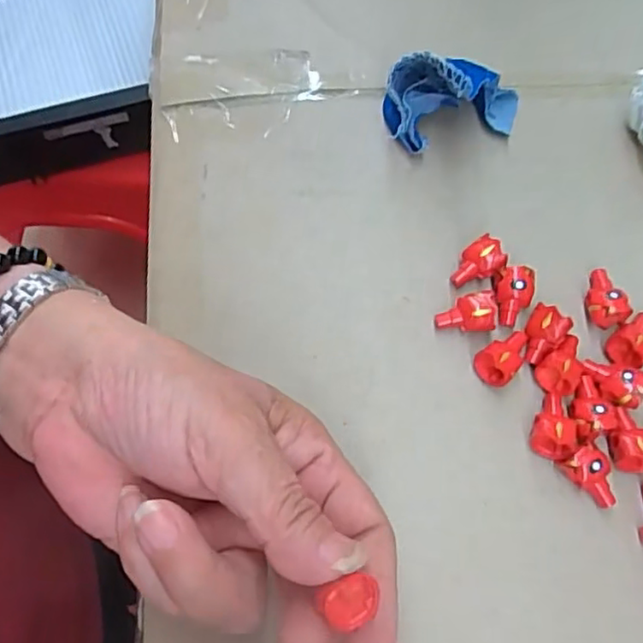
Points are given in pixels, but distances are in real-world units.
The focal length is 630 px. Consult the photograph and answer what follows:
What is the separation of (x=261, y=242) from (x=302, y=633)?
168 mm

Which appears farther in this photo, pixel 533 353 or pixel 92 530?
pixel 533 353

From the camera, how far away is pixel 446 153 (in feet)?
1.007

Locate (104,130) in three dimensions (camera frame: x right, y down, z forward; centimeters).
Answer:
(-19.2, -16.9, 55.6)

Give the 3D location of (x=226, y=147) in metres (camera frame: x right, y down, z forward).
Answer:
(-0.047, -0.085, 0.310)

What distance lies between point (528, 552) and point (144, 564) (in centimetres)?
14.6

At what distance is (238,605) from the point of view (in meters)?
0.183

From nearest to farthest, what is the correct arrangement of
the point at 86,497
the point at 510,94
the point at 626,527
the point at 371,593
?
the point at 371,593, the point at 86,497, the point at 626,527, the point at 510,94

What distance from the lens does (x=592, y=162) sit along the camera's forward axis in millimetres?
315

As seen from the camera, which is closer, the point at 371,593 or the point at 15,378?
the point at 371,593

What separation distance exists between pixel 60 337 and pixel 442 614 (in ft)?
0.556

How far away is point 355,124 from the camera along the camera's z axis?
0.310m

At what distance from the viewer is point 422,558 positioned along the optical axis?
242mm

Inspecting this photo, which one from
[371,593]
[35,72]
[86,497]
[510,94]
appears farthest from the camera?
[35,72]

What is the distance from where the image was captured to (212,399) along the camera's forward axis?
7.53 inches

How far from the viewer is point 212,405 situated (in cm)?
18.9

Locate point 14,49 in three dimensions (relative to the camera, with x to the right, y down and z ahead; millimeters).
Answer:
(-297, -263, 605)

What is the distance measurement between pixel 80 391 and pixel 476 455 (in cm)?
15.6

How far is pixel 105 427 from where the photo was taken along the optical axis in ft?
0.632

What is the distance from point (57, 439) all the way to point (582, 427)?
196 millimetres

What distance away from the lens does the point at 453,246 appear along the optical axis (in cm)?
28.8

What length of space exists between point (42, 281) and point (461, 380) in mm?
172

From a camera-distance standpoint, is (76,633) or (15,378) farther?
(76,633)
